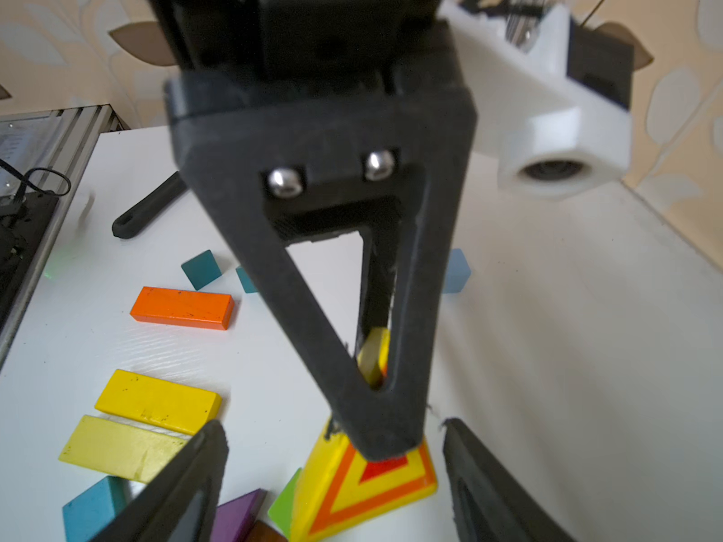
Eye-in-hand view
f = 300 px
How far is the yellow bar at column 146, row 399 laterally from where the fingertips are?
Answer:
Left by 14.6 cm
Along the approach direction, how far must the gripper still advance to reach the yellow bar at column 146, row 399?
Answer:
11.1 cm
Going by the picture from the wrist, should the gripper shift up or shift down to point at the teal block at column 92, row 511?
Answer:
Down
What is the remaining forward travel for the fingers to reach the teal block at column 92, row 511?
Answer:
4.9 cm
so is the teal block at column 92, row 511 left of the tool tip or what
Answer:
Yes
